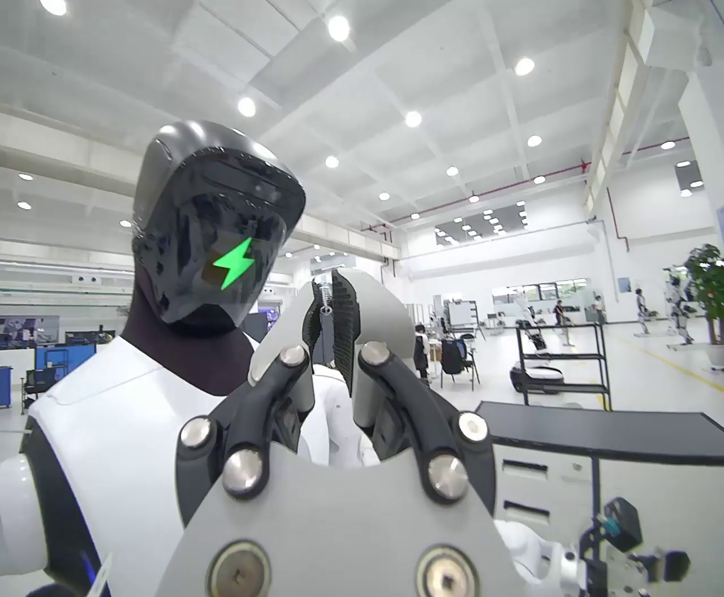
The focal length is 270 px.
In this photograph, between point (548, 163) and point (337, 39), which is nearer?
point (337, 39)

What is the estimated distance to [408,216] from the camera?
7846 millimetres

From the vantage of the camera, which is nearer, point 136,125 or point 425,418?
point 425,418

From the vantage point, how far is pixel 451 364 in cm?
438.0

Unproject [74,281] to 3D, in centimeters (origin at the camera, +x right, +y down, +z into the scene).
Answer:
(-528.7, -11.0, 516.2)

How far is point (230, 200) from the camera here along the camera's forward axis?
272 millimetres

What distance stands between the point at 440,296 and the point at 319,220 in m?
3.906

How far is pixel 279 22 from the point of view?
300.6 centimetres

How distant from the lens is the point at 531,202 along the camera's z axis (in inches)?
269.65

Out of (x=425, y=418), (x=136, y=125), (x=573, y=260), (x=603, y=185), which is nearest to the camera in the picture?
(x=425, y=418)

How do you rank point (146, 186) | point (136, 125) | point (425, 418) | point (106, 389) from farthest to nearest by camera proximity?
point (136, 125) > point (146, 186) > point (106, 389) > point (425, 418)

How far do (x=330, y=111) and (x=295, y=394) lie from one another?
4.952m

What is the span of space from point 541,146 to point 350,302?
21.981ft

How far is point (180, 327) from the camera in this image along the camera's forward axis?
0.299 meters

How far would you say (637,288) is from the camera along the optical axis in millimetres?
5003

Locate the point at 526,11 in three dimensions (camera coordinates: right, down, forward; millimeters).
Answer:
(2083, -3156, 2754)

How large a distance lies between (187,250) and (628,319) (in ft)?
25.443

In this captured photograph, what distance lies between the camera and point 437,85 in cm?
381.0

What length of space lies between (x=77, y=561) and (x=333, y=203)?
6.954 metres

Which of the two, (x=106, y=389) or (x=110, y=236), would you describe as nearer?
(x=106, y=389)

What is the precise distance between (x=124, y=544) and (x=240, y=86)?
15.621 feet

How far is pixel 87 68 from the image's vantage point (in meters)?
3.036

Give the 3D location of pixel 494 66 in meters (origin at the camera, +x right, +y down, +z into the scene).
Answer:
(2.048, -3.031, 3.491)
